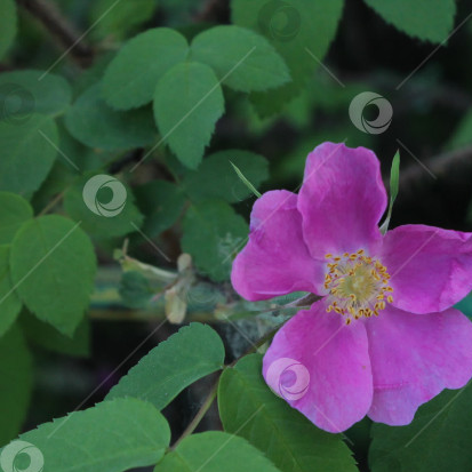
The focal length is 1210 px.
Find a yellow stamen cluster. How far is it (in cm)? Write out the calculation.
Location: (357, 285)
Opposite edges: (329, 253), (377, 313)
Size in pixels = √((377 − 329)² + (313 − 253)²) = 77 px
True size ≈ 1.3 cm
Depth = focal length × true size / size in pixels = 1210 × 1.3 / 77 = 20.4 cm
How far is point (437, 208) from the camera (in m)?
0.42
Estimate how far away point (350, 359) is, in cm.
19.6
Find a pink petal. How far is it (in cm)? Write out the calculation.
Location: (321, 368)
Opposite edges: (296, 313), (350, 425)
Size in pixels = √((350 − 296)² + (425 − 313)²) = 124 px
True size ≈ 2.0 cm
Depth = focal length × true size / size in pixels = 1210 × 2.0 / 124 = 19.5 cm
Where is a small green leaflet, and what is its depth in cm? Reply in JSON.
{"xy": [48, 470], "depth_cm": 17.7}
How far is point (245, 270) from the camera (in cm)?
18.6
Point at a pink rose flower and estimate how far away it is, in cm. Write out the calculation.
Location: (361, 296)
Opposite edges: (309, 154), (412, 420)
Size in pixels = √((412 − 309)² + (420 − 154)²) = 285 px
True size ≈ 4.6 cm
Depth = focal length × true size / size in pixels = 1210 × 4.6 / 285 = 19.5 cm
